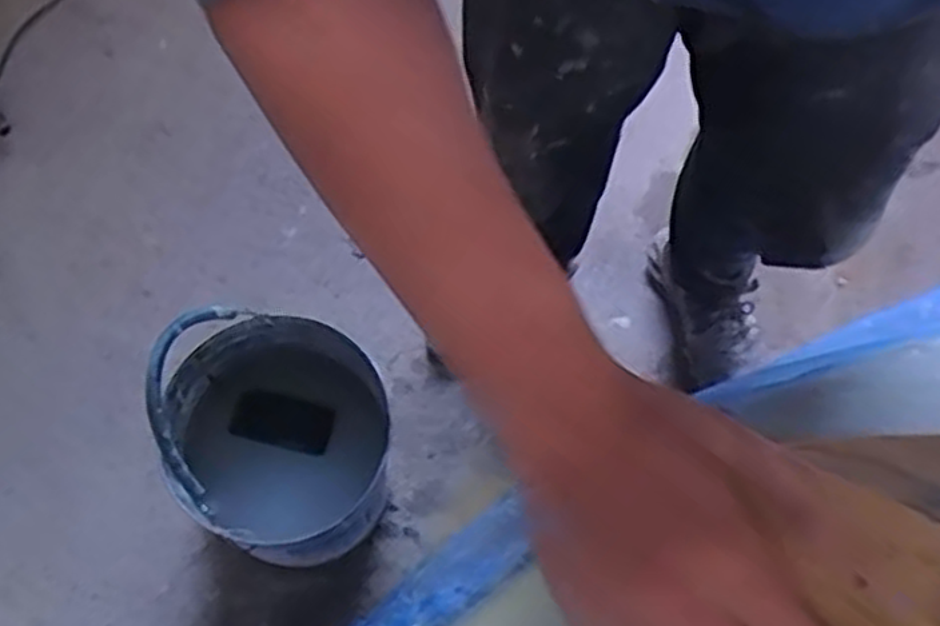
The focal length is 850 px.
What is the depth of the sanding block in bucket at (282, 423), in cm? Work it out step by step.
Edge pixels: (233, 409), (332, 434)
Real size ≈ 13.5 cm
Size in pixels = √((332 - 233)² + (434 - 409)²) = 102 px
Distance = focal length · real size / size in pixels = 850 · 13.5 / 102 = 112.5 cm
